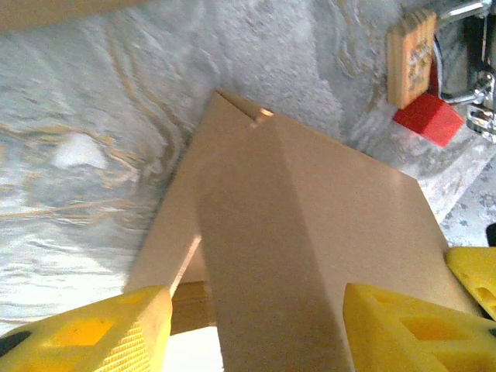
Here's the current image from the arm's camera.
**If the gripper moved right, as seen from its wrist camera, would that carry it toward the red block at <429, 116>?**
Yes.

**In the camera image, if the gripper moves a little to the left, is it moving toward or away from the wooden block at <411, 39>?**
Away from.

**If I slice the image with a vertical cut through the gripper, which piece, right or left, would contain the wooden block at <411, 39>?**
Right.

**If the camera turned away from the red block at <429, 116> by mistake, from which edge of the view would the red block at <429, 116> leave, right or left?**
Right.

